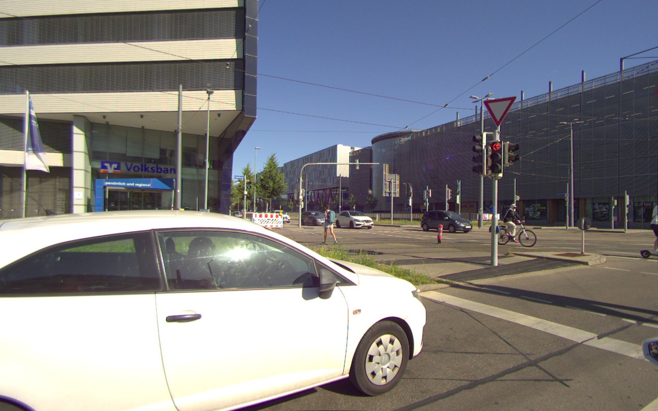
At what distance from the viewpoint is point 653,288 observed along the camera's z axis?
6.53 metres

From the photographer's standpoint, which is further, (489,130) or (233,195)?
(233,195)

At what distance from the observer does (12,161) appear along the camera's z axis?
27.4m

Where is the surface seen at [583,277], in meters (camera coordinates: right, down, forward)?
(5.43, 1.45, 7.27)

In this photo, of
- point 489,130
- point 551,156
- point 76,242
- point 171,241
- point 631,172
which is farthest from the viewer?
point 551,156

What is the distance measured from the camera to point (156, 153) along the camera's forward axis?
103 feet

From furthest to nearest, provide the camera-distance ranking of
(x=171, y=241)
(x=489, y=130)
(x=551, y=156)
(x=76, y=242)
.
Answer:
1. (x=551, y=156)
2. (x=489, y=130)
3. (x=171, y=241)
4. (x=76, y=242)

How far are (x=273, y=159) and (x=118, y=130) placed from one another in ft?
47.2

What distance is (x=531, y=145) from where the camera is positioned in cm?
7263

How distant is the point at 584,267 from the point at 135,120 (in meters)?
31.6

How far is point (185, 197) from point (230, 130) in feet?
32.6

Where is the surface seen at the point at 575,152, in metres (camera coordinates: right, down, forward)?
(41.82, -9.13, 57.84)

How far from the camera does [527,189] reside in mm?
65290

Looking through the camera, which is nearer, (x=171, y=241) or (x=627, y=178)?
(x=171, y=241)

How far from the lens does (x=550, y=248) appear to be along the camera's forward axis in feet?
41.1

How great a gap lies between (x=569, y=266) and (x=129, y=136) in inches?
1320

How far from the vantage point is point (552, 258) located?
981 cm

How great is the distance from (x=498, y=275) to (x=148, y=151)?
31986 millimetres

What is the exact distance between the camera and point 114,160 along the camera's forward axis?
96.8 ft

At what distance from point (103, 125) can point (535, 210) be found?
6852cm

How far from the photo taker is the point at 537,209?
209ft

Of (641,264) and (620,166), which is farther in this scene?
(620,166)

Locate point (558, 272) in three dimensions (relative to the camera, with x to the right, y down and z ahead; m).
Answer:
(5.35, 1.45, 7.95)
